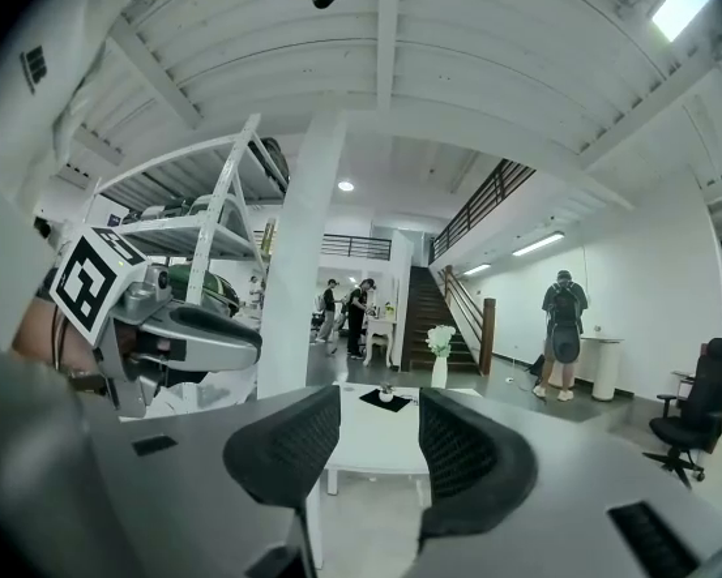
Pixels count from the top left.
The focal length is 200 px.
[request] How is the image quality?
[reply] The room is brightly lit, but the picture is a little soft and strongly curved by the wide-angle lens.
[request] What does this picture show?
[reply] It shows a wide-angle view from a gripper facing a white table in a large white room with a staircase, shelving and a few people in the background.
[request] quick q: the point at (302, 247) farther from cam than the mat at (394, 405)?
[reply] yes
[request] Not the pixel distance, the real one: how far is the point at (302, 247) from the mat at (394, 405), in m?
[reply] approx 0.96m
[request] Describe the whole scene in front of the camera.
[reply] The view looks out past two dark gripper fingers at a white table with a vase of pale flowers and a small pot on a dark mat. Behind it is a large white room with a pillar, metal shelving, a staircase with railings and several people standing around. Another gripper with a black and white square marker is on the left, and a black office chair is on the right.
